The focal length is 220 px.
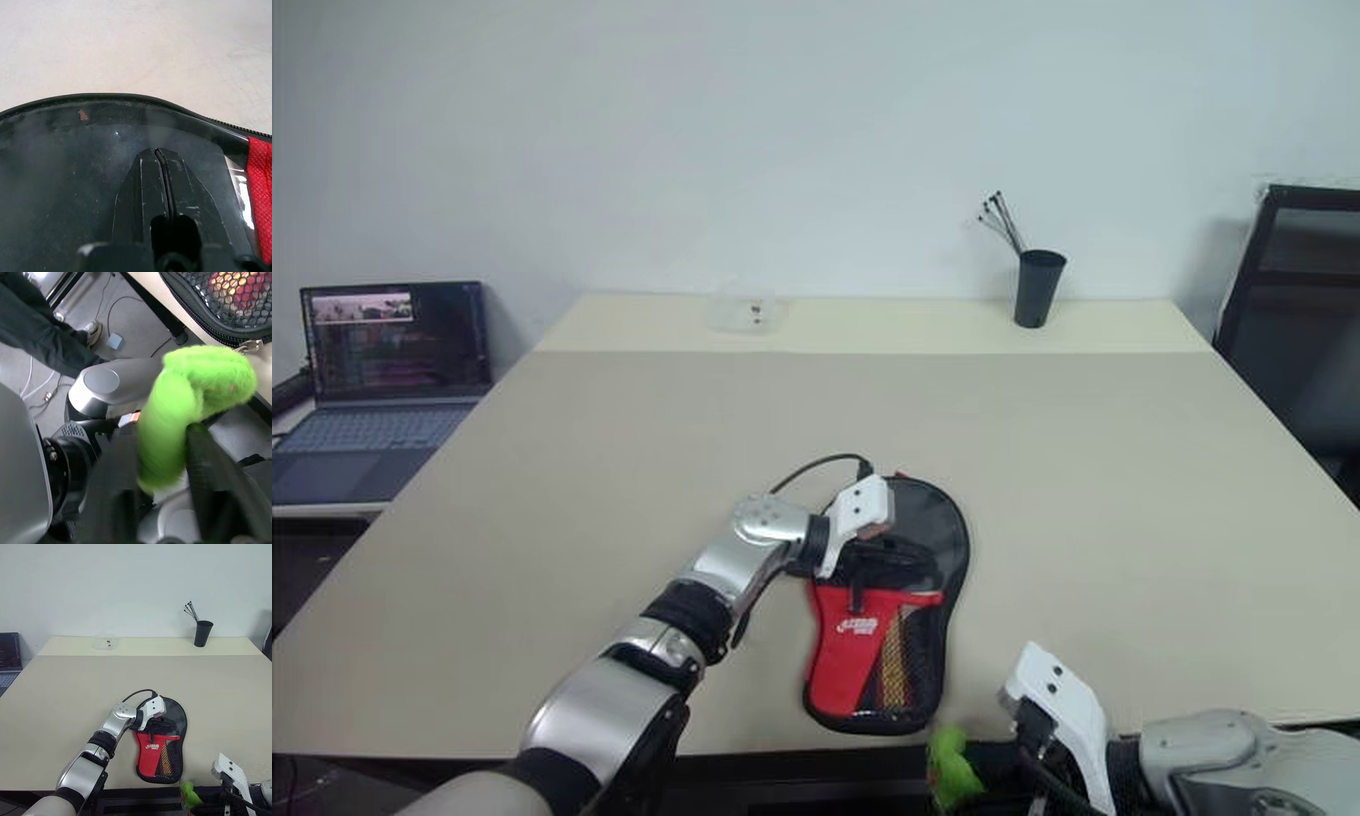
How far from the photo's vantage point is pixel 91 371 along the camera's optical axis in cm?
32.2

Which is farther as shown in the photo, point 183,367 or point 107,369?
point 107,369

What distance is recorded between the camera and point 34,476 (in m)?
0.128

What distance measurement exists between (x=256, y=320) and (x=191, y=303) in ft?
0.149

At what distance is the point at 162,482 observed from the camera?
8.8 centimetres

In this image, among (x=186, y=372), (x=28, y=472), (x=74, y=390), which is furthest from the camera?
(x=74, y=390)

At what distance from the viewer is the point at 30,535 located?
122 mm

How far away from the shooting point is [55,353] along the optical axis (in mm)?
906

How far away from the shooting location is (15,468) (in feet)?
0.402

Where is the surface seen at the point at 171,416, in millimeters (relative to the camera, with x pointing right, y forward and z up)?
(13, 79, -3)

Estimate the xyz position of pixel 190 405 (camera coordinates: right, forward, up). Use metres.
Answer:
(0.020, 0.080, 0.001)

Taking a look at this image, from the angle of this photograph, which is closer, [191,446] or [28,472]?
[191,446]

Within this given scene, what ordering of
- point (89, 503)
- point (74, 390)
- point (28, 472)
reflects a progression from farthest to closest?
point (74, 390) → point (28, 472) → point (89, 503)

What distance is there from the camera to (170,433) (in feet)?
0.264

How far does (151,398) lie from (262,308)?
96 millimetres

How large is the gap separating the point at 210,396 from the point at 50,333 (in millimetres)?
906

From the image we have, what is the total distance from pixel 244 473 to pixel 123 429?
4.3cm

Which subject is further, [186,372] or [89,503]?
[186,372]

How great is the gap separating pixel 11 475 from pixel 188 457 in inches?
3.81

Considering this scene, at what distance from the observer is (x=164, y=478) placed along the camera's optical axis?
3.43 inches

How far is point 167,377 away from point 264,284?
10.1cm

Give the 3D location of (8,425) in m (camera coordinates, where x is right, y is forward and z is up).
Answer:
(-0.074, 0.129, -0.010)

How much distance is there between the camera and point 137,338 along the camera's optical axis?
3.661ft
